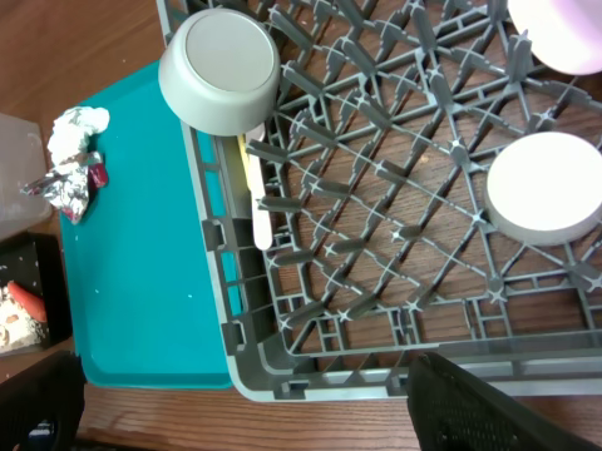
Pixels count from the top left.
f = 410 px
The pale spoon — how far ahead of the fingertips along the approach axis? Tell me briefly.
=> Approx. 31.2 centimetres.
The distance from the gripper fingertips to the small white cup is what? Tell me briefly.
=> About 22.7 centimetres.
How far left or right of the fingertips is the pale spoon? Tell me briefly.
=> For the pale spoon: 0.8 centimetres to the right.
